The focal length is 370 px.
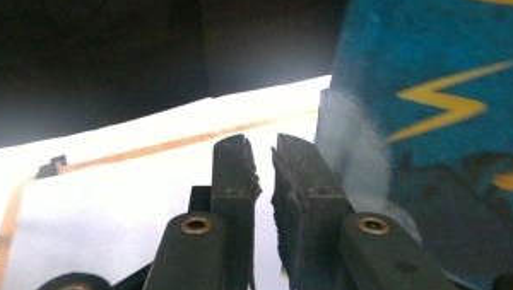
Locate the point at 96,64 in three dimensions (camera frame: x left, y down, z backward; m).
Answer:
(0.445, -0.226, -1.002)

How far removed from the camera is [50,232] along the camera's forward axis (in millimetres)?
279

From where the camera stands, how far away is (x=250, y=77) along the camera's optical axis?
1227mm

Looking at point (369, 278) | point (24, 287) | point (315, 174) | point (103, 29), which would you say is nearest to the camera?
point (369, 278)

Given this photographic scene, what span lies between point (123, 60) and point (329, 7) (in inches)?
24.34

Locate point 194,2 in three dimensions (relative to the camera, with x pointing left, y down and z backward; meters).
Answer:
(0.174, -0.397, -1.021)

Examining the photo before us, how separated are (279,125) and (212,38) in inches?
31.93

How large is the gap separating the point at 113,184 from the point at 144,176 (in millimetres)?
27

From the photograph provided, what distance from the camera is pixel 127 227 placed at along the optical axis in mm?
280

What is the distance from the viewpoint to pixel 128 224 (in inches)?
11.12

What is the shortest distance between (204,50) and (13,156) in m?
0.667

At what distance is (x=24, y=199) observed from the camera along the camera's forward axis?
1.014ft

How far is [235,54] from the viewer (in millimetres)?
1157

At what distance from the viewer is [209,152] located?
0.341m

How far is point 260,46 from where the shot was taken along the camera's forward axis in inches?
45.55

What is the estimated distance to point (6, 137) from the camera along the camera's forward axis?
1.036m

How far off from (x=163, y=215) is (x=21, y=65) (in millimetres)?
872

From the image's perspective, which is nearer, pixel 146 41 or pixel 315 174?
pixel 315 174

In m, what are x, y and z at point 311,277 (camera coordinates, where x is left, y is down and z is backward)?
(-0.012, 0.028, -0.081)

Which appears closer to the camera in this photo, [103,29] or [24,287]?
[24,287]

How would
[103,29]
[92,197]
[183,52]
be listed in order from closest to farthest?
1. [92,197]
2. [103,29]
3. [183,52]

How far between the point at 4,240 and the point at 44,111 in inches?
34.58

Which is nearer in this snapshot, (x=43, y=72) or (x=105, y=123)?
(x=43, y=72)
